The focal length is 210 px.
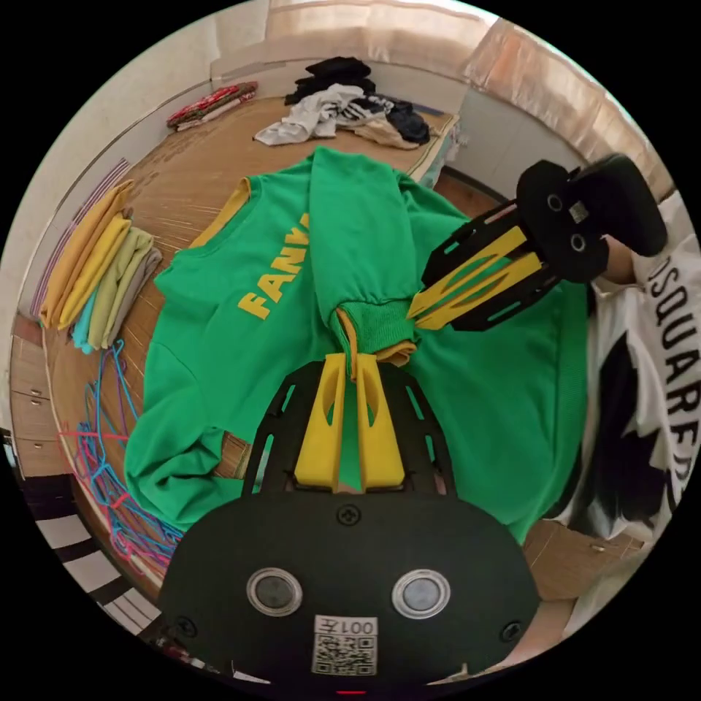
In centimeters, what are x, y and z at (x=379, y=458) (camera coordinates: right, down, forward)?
(0.9, 3.7, 6.8)

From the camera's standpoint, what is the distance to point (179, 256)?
0.824 ft

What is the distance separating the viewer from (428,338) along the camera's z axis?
260mm

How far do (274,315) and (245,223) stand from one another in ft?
0.711

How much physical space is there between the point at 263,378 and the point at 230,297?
0.128m

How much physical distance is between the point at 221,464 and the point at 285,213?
41.2cm

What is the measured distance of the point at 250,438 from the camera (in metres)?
0.213

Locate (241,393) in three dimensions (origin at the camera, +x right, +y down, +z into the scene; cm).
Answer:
(-13.3, 4.4, 21.8)

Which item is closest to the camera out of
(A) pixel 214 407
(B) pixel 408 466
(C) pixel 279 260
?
(B) pixel 408 466

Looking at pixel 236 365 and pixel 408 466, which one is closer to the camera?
pixel 408 466

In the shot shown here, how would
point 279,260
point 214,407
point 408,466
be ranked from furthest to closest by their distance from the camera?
1. point 279,260
2. point 214,407
3. point 408,466

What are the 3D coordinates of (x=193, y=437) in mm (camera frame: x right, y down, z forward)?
(-208, 106, 205)

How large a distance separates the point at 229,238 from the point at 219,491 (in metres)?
0.396

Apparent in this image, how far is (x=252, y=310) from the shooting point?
248mm

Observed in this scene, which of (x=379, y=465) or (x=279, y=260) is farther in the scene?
(x=279, y=260)

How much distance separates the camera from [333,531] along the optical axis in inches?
1.66

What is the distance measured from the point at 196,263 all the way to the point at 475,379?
0.450m

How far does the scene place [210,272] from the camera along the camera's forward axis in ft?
0.853

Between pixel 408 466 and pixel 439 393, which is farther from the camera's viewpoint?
pixel 439 393

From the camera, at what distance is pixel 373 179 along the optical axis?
0.283 metres

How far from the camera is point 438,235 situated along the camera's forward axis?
0.911ft

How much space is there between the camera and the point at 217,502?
189mm

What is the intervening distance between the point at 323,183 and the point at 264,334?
290mm
